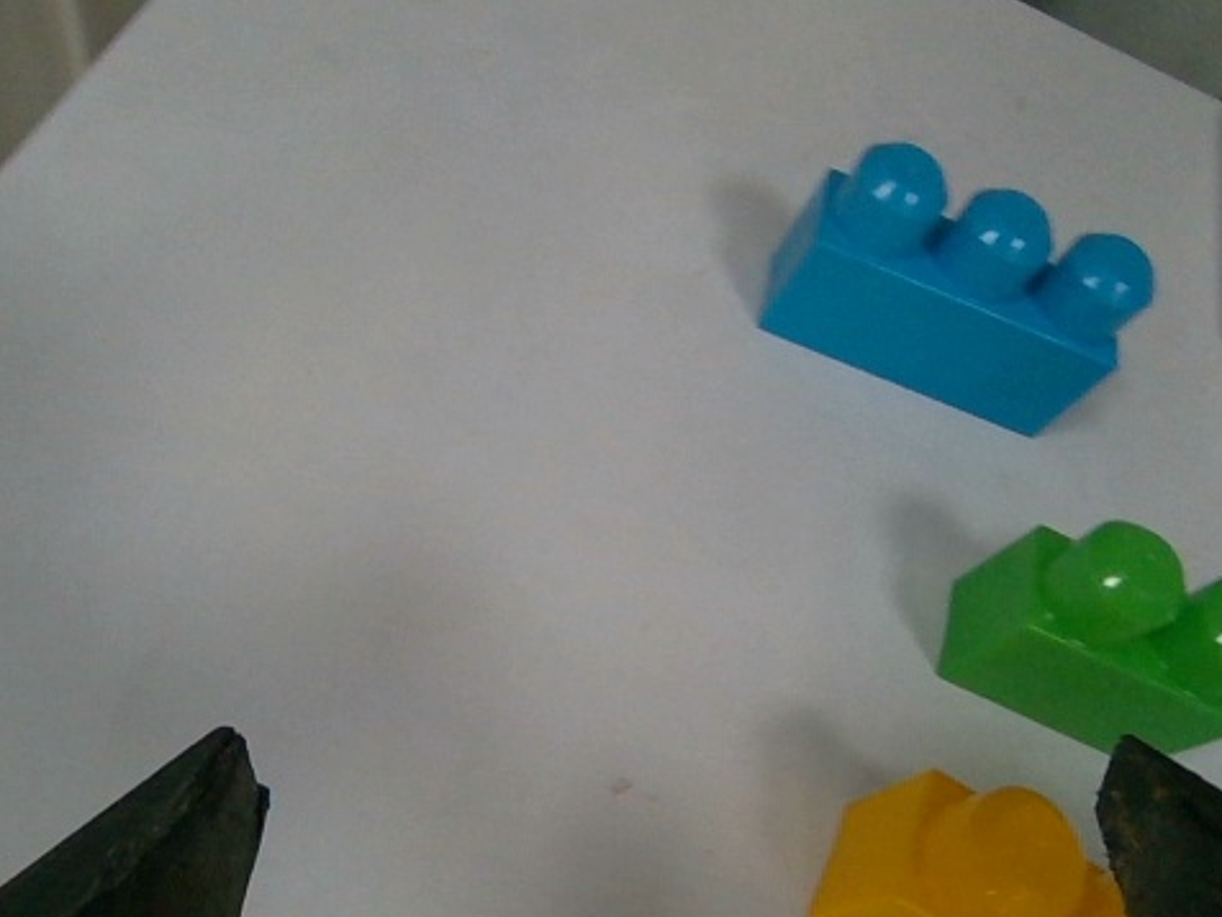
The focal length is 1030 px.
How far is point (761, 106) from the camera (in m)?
0.360
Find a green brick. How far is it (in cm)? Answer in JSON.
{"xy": [1115, 630], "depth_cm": 23.2}
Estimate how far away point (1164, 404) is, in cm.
34.6
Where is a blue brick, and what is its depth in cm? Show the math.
Pixel: (958, 299)
Endpoints: (914, 389), (1000, 191)
Size in the image = √((1000 - 914)² + (389 - 191)²) = 216 px
Physical size ≈ 6.0 cm
Depth = focal length × physical size / size in the image = 1030 × 6.0 / 216 = 28.6 cm
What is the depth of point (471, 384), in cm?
27.1
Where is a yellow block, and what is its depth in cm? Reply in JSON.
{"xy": [979, 905], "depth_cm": 18.8}
